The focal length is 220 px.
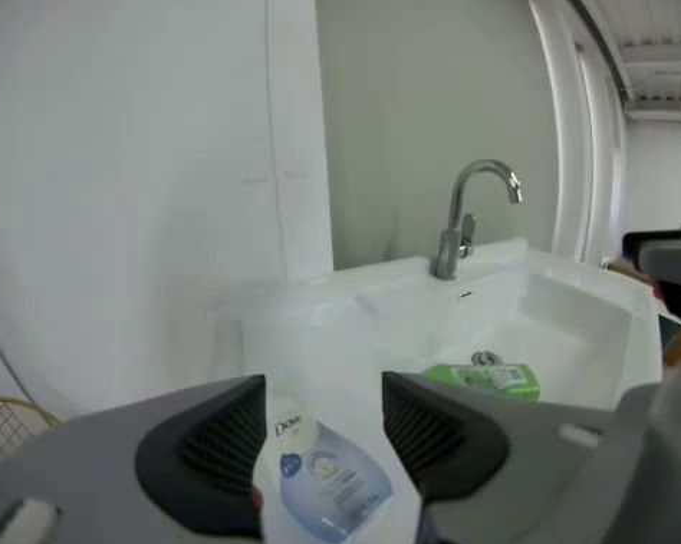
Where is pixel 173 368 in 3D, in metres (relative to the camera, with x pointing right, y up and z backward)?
(-0.355, -0.209, -0.365)

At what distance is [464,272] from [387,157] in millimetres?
361

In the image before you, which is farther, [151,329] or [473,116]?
[473,116]

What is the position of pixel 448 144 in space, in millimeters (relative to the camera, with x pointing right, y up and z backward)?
(353, 408, -599)

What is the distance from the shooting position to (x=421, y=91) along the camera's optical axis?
1.687 feet

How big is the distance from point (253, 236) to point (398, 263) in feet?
1.021

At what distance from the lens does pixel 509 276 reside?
0.507 meters

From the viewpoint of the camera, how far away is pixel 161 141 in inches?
9.93

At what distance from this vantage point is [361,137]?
49.9 centimetres

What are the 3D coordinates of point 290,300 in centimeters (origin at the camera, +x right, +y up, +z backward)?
(-8.9, -5.2, -38.3)

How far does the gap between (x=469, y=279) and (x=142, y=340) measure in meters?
0.722

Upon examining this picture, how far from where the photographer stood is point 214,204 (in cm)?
31.7

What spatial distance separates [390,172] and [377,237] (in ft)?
0.600

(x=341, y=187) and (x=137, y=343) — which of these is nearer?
(x=137, y=343)

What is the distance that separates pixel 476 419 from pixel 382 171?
0.595 m

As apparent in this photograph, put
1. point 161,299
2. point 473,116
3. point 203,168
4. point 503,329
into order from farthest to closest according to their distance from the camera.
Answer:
point 473,116 > point 503,329 > point 161,299 > point 203,168

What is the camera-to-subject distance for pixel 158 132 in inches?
9.67

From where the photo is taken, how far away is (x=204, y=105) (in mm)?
259

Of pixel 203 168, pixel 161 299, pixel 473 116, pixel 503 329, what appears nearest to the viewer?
pixel 203 168

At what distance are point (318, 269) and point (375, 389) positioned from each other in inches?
9.38

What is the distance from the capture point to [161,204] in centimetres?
28.3

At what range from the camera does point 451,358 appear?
0.419m
